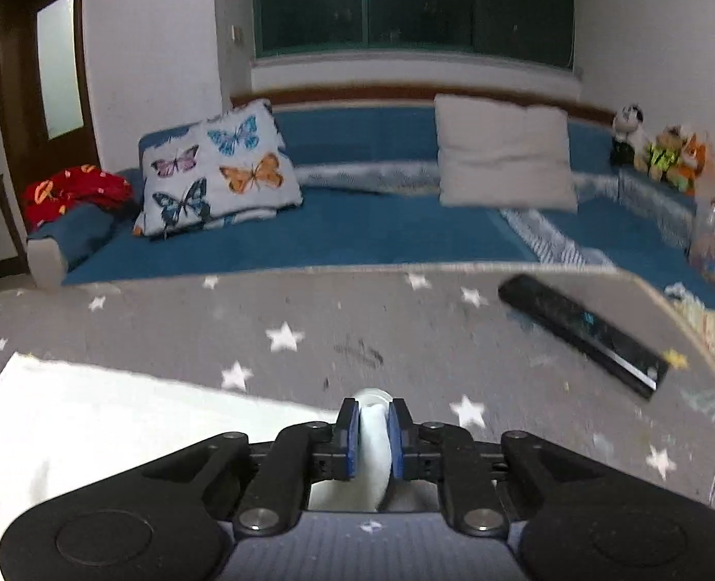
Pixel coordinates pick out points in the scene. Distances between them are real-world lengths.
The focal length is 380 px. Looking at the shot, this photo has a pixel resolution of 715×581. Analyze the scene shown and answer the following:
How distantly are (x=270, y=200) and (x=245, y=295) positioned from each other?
1.098 metres

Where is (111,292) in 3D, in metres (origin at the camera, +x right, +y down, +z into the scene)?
(-0.269, -0.003, 0.356)

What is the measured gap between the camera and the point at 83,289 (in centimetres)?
36.4

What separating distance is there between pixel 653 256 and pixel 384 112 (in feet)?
3.863

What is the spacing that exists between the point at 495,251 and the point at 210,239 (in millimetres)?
935

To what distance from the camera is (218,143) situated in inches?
53.08

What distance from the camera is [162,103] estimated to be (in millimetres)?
1549

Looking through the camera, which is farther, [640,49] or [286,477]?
[640,49]

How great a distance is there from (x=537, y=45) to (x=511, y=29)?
201mm

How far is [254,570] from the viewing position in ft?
0.138

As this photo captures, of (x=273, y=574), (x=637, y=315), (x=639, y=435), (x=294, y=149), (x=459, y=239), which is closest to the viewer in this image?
(x=273, y=574)

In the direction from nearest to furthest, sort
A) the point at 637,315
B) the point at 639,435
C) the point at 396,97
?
the point at 639,435, the point at 637,315, the point at 396,97

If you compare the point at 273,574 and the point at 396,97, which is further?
the point at 396,97

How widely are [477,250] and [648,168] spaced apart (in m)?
1.023

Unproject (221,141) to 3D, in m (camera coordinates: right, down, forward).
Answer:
(-0.533, -0.590, 1.350)

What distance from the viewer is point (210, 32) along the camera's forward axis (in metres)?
1.377

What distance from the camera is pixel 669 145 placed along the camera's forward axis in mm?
1141

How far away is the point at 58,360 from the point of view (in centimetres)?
26.2

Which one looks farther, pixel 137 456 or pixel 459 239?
pixel 459 239

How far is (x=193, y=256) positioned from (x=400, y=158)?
0.932 meters

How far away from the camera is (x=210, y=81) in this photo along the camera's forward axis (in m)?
1.517

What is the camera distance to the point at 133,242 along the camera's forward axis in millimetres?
1273

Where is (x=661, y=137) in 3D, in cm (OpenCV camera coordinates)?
(132.6, -70.9, 118.1)
